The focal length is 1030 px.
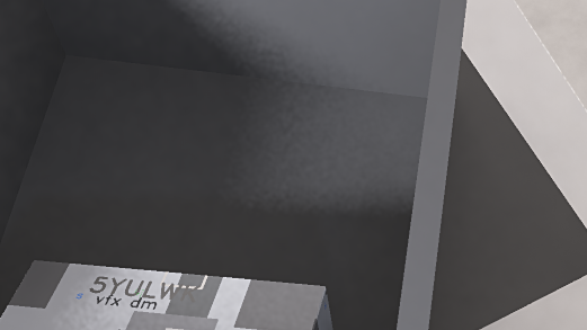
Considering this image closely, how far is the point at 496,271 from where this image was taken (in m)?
0.673

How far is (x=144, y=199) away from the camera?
0.712 m

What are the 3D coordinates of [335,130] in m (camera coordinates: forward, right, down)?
(0.730, 0.030, -0.025)

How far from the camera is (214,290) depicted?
1.904ft

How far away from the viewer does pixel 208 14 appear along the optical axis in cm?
69.7

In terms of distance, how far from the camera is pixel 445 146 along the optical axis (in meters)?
0.469

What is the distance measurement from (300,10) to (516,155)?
183mm

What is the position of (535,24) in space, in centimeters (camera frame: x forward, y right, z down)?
(185.7, 44.3, -25.8)

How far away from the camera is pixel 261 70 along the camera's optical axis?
2.446ft

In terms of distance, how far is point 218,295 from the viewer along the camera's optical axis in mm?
577

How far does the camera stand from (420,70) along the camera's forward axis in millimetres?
709

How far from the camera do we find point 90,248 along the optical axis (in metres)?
0.697

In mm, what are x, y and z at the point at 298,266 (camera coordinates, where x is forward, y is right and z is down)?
(681, 3, 67)
